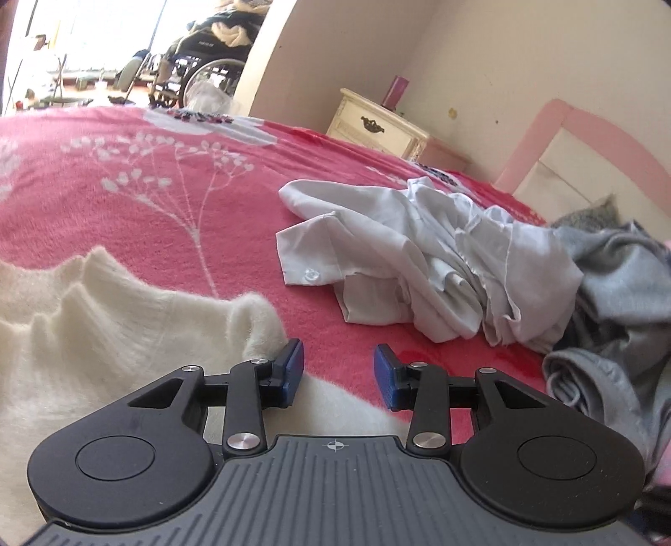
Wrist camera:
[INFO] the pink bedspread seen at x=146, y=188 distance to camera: 202 millimeters.
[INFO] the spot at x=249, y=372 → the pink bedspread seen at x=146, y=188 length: 189 millimeters.
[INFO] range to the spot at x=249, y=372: 91 millimeters.
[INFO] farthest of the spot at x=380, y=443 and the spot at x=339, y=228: The spot at x=339, y=228.
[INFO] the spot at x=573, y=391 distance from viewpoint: 211 millimeters.
